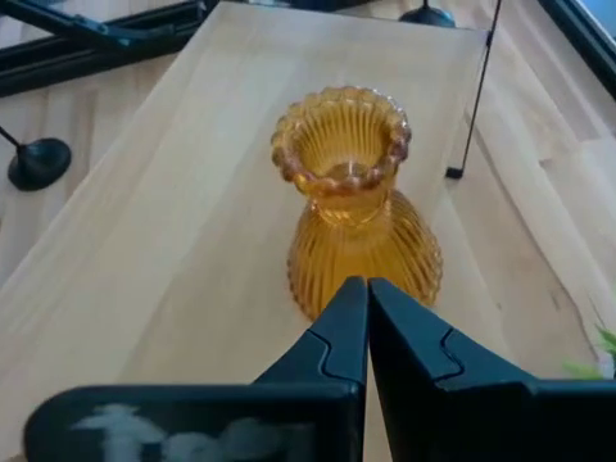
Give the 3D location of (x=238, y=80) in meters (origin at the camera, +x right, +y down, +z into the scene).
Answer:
(-0.044, -0.097, 0.270)

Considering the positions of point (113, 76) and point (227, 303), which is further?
point (113, 76)

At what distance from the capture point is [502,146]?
0.38m

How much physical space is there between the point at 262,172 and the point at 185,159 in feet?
0.16

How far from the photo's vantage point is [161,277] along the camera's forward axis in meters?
0.21

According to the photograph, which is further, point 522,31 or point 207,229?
point 522,31

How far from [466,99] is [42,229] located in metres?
0.42

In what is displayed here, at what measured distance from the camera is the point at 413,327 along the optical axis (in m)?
0.08

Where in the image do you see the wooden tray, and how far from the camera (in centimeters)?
(158, 244), 21.9 centimeters

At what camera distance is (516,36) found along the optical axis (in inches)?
17.68

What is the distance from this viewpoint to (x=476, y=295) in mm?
322

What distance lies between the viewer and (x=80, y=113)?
515 millimetres

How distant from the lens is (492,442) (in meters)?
0.04

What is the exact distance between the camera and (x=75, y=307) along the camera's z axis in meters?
0.21

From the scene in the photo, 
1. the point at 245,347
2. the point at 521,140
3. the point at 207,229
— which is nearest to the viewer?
the point at 245,347

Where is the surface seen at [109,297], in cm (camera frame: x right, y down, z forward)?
(-9.6, 3.2, 21.0)

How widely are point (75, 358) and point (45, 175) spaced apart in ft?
1.11

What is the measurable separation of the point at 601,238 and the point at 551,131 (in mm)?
115
